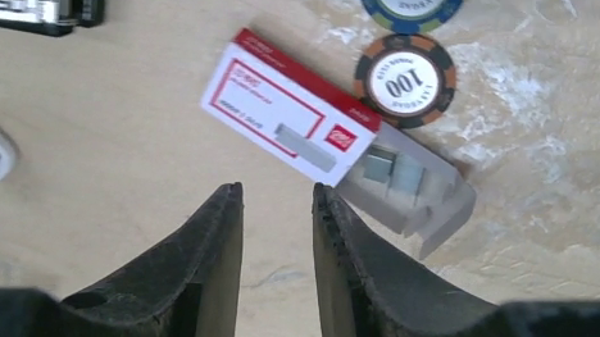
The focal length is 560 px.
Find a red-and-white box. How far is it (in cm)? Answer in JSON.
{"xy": [267, 96], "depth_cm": 22.3}
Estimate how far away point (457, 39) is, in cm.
21.0
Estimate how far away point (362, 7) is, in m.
0.214
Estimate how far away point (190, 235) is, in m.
0.106
